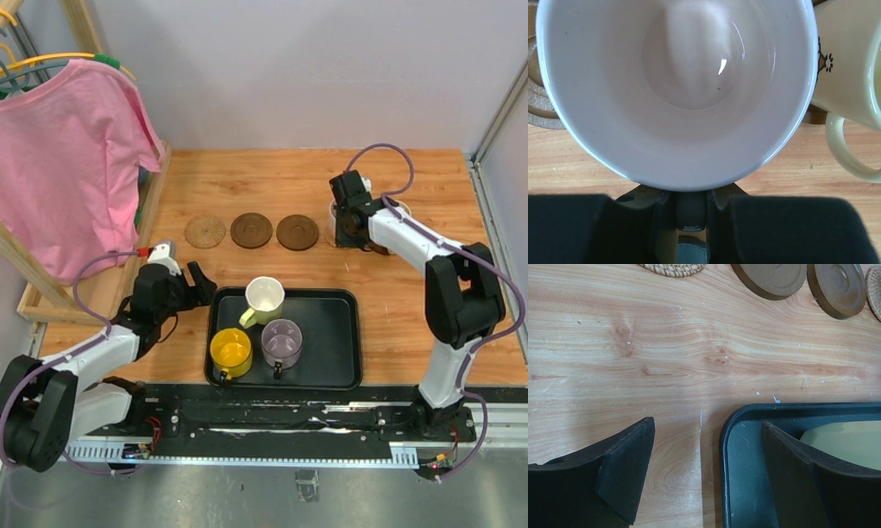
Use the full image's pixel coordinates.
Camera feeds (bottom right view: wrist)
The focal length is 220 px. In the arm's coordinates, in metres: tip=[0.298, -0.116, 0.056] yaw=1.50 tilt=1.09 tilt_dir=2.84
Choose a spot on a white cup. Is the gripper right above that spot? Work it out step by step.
White cup: at (848, 440)
Where the gripper would land: (686, 426)
Error right in the image ≈ 0.121 m
Error up in the image ≈ -0.009 m
Image right, in the arm's axes = (cos(yaw), sin(yaw)) = (cos(1.50), sin(1.50)) = (0.071, 0.997)
Image up, in the arm's axes = (-sin(yaw), cos(yaw)) = (-0.997, 0.071)
Move = error right × image right + error up × image up = 0.121 × (0.071, 0.997) + (-0.009) × (-0.997, 0.071) = (0.018, 0.120) m
Target = tip + move = (0.298, -0.116) + (0.018, 0.120) = (0.316, 0.004) m
Length of the move = √(0.018² + 0.120²) = 0.121 m
Lined up (within 0.02 m)? 0.121 ≥ 0.02, so no
